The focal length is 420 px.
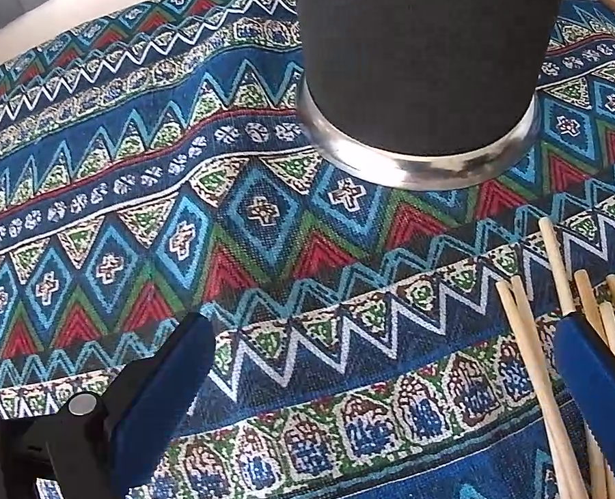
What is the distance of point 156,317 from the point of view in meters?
0.153

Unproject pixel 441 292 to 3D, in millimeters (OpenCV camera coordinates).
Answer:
(46, 16, 141)

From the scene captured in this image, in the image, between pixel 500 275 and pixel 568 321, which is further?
pixel 500 275

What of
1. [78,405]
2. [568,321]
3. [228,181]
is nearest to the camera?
[78,405]

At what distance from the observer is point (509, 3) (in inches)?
3.89

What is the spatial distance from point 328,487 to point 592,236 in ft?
0.440

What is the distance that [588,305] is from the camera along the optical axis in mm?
124

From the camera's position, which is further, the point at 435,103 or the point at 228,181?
the point at 228,181

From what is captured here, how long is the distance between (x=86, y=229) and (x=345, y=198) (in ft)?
0.397

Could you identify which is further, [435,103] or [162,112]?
[162,112]

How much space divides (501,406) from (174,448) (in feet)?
0.358

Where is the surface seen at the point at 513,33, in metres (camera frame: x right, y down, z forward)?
(0.064, -0.069, 0.110)

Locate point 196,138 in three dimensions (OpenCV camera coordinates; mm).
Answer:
(-52, -49, 184)

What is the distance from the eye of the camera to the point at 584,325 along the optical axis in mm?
90

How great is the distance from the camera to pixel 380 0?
0.345 ft

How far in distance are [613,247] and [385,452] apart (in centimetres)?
11.7

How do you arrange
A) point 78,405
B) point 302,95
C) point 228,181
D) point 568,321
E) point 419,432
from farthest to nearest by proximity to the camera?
point 302,95
point 228,181
point 419,432
point 568,321
point 78,405

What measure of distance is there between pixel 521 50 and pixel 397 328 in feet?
0.346

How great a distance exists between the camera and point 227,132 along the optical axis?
0.590ft

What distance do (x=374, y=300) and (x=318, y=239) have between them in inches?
1.27

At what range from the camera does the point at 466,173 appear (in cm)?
15.8

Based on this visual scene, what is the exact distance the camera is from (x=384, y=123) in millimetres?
148

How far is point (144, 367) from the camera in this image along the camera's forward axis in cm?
8.9
